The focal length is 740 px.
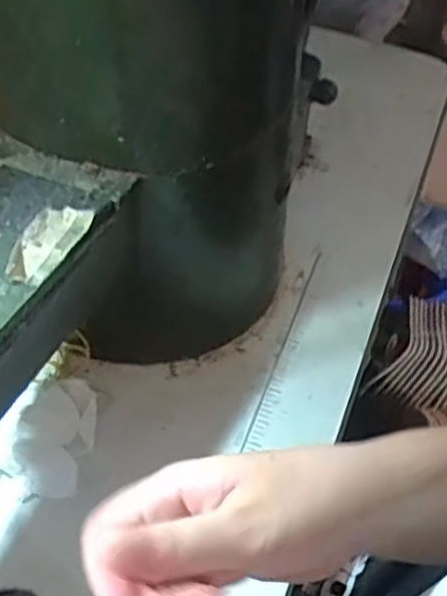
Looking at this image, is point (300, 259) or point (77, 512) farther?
point (300, 259)

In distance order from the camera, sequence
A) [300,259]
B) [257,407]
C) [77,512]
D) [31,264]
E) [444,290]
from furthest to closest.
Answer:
[444,290] → [300,259] → [257,407] → [77,512] → [31,264]

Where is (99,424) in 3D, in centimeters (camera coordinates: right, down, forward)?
(-9.2, 9.4, 53.7)

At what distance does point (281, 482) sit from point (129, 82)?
0.741 feet

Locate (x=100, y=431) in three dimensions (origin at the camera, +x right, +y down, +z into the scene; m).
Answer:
(-0.090, 0.099, 0.533)

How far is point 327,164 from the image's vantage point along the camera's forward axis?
0.729 metres

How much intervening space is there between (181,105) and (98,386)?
0.236 metres

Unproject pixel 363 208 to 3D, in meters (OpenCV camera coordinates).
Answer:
(0.137, -0.085, 0.740)

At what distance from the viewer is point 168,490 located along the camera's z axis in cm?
29.7

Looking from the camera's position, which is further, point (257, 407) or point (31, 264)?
point (257, 407)

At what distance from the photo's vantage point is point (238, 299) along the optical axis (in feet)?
1.933

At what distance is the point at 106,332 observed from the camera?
1.848ft

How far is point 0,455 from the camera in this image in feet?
1.680

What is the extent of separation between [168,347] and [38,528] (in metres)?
0.169

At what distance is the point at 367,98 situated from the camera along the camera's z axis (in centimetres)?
75.3

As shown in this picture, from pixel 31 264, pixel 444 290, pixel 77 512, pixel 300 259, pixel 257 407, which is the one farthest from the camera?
pixel 444 290

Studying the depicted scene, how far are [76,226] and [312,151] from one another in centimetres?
36.7

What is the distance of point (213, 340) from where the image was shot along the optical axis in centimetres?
59.1

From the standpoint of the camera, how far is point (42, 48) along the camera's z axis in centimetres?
39.5

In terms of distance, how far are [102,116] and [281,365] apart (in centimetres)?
25.0

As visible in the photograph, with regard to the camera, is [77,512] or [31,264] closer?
[31,264]

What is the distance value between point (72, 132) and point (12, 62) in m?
0.045

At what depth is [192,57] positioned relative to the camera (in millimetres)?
399
